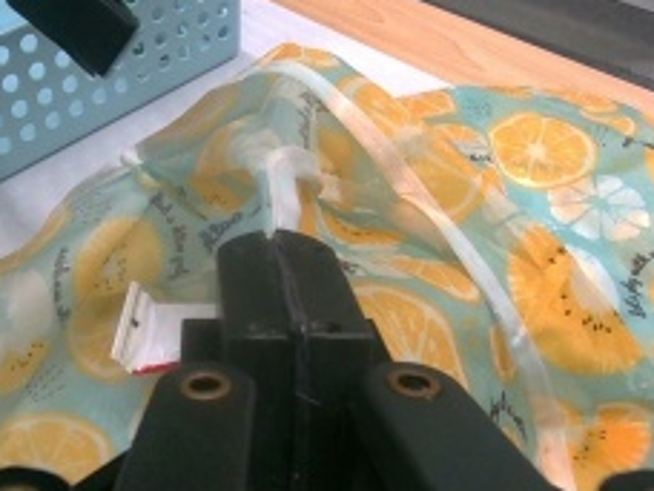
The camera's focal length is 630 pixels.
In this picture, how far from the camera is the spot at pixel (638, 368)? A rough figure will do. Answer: Approximately 228 mm.
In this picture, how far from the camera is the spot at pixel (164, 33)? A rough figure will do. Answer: Approximately 339 mm.
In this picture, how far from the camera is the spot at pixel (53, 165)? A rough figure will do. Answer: Approximately 328 mm.
